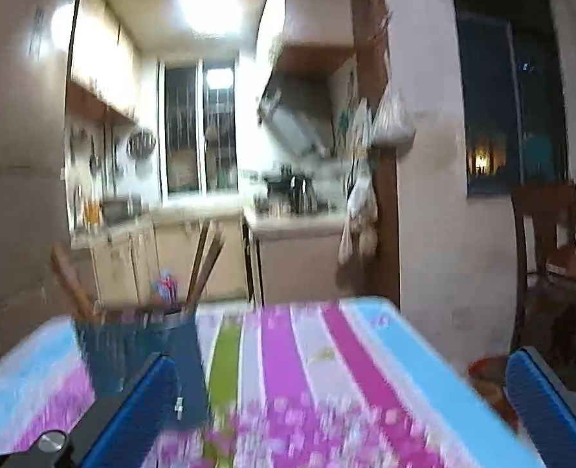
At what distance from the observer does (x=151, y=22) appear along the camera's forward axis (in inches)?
108.03

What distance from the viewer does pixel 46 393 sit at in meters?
0.48

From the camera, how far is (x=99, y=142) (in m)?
3.25

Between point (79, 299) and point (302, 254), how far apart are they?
4.930ft

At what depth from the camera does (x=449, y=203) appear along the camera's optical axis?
167.1cm

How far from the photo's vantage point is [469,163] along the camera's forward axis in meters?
1.73

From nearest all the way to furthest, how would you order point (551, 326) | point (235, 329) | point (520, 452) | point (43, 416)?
1. point (520, 452)
2. point (43, 416)
3. point (235, 329)
4. point (551, 326)

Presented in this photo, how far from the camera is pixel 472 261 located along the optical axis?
5.661ft

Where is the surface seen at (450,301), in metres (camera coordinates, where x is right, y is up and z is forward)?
(0.751, -0.318, 1.726)

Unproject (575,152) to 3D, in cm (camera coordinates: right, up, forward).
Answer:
(165.9, 50.1, 184.4)

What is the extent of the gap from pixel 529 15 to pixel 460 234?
142.1 cm

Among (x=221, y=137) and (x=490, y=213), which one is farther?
(x=221, y=137)

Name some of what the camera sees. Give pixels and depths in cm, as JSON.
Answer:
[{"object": "lit kitchen", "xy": [211, 129], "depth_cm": 375.0}]

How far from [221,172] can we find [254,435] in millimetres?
3555

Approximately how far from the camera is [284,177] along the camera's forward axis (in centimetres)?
240.9

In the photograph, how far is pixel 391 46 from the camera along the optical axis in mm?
1545

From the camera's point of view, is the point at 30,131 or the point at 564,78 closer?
the point at 30,131

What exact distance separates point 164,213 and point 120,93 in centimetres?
110.4
